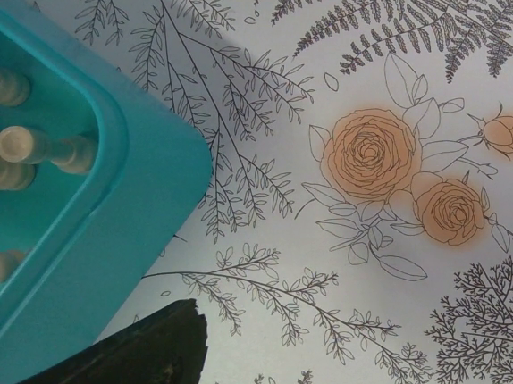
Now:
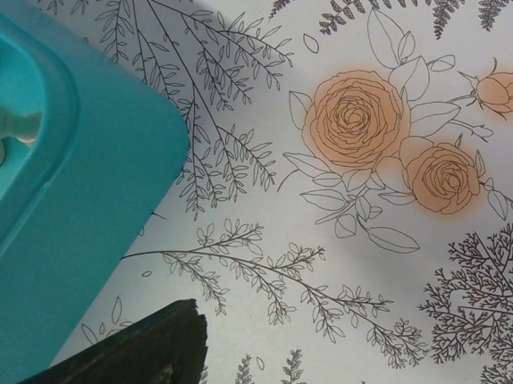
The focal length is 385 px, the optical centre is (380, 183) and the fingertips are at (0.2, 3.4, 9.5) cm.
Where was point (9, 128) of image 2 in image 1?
[46, 153]
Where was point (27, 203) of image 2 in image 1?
[74, 229]
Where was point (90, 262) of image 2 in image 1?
[115, 281]
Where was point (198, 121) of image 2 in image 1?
[222, 150]
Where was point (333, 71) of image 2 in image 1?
[351, 109]
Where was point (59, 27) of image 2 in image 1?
[94, 56]
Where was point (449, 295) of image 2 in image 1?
[453, 321]
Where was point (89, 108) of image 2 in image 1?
[134, 141]
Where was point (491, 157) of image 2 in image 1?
[495, 193]
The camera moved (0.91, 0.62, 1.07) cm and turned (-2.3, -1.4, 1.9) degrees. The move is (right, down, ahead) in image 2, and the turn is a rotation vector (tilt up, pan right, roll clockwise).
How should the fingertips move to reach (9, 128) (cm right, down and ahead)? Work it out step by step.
In image 1: (46, 153)
Lens distortion: small
Without the rotation = (46, 153) rotated by (2.3, 1.4, -1.9) degrees = (60, 149)
Shift in x = 60 - 9 = 51 px
Pixels from centre = 60 - 380 = -320 px
Depth = (focal length * move right - pixels from centre * move ahead) / shift = (385 * 0.91 - (-320) * 1.07) / 51 = (350.35 - (-342.4)) / 51 = 692.75 / 51 = 13.6 cm
Right of the camera ~ -13.3 cm
Down from the camera ~ -2.0 cm
Offset = (right, down, depth) - fingertips = (-13.3, -2.0, 13.6) - (0.2, 3.4, 9.5) = (-13.5, -5.4, 4.1) cm
Would the fingertips close on that exact spot? no
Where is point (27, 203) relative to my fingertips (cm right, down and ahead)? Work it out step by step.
In image 1: (74, 229)
Lens distortion: small
Without the rotation = (74, 229) rotated by (2.3, 1.4, -1.9) degrees = (92, 222)
Shift in x = 92 - 27 = 65 px
Pixels from centre = 92 - 380 = -288 px
Depth = (focal length * move right - pixels from centre * move ahead) / shift = (385 * 0.91 - (-288) * 1.07) / 65 = (350.35 - (-308.16)) / 65 = 658.51 / 65 = 10.1 cm
Right of the camera = (x - centre x) * depth / focal length = (27 - 380) * 10.1 / 385 = -9.3 cm
Down from the camera = (y - centre y) * depth / focal length = (203 - 183) * 10.1 / 385 = 0.5 cm
Offset = (right, down, depth) - fingertips = (-9.3, 0.5, 10.1) - (0.2, 3.4, 9.5) = (-9.5, -2.9, 0.6) cm
Would the fingertips close on that exact spot? no
